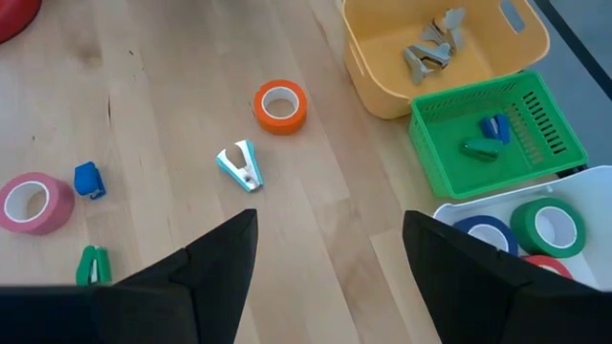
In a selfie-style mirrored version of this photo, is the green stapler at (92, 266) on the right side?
Yes
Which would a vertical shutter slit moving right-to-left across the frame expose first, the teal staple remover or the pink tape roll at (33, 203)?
The teal staple remover
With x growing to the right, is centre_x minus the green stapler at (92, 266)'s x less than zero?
No
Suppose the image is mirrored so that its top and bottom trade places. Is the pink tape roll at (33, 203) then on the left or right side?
Left
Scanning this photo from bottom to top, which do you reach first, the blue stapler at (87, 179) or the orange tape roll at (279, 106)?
The blue stapler
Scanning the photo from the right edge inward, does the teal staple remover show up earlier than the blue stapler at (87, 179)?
Yes
